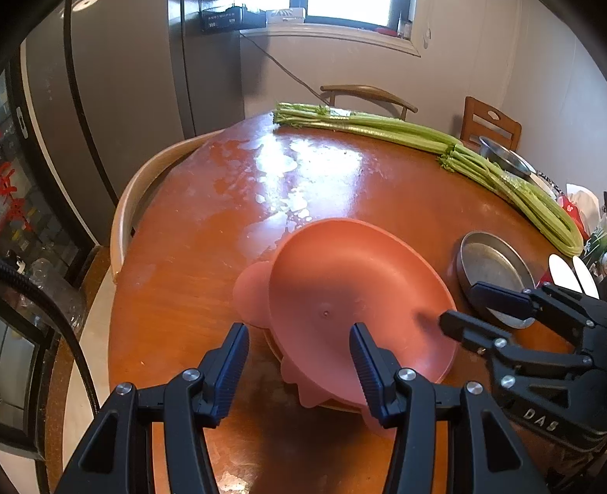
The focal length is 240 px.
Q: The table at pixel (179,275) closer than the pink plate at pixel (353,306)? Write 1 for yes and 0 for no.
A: 0
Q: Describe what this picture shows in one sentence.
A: Black robot grippers are held over a shiny reddish-brown table with a pink plate, a metal bowl and long green celery stalks on it.
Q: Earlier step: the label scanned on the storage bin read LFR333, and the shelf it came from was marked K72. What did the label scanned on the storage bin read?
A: LFR333
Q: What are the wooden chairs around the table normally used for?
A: They are normally used for sitting on.
